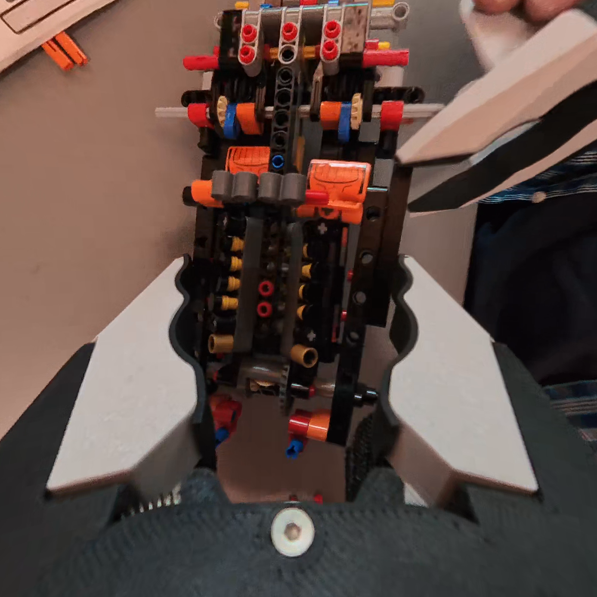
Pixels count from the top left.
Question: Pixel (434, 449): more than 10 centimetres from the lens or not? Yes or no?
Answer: no

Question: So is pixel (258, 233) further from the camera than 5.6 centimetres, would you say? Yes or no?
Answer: yes

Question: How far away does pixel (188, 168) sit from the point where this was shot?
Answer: around 16.9 centimetres

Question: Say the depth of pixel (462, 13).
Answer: around 13.6 centimetres

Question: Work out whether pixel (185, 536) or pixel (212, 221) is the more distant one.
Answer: pixel (212, 221)

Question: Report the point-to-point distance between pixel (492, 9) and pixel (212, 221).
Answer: around 13.1 centimetres

